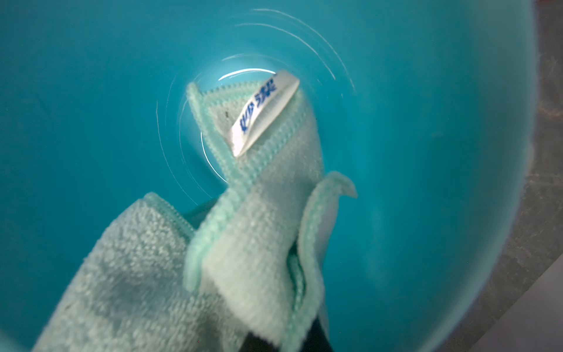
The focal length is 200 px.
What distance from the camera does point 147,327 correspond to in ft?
0.20

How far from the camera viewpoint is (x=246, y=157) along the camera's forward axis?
6.7cm

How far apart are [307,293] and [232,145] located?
0.05 meters

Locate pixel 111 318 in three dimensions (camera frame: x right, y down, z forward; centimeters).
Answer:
(-5.2, 4.2, 6.0)

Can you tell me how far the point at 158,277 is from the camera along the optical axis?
0.07 metres

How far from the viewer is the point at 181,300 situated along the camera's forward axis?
0.220ft

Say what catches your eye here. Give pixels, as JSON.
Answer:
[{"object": "pale mint-green cloth", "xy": [259, 228]}]

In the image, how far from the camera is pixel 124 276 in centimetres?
6.7

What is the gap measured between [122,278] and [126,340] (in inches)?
0.67

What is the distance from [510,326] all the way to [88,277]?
2.060ft

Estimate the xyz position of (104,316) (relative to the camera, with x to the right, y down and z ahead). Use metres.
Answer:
(-0.054, 0.041, 0.060)

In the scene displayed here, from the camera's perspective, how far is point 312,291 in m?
0.07

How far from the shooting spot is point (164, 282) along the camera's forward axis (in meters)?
0.07

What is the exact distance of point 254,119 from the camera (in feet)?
0.22

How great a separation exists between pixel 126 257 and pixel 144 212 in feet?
0.05
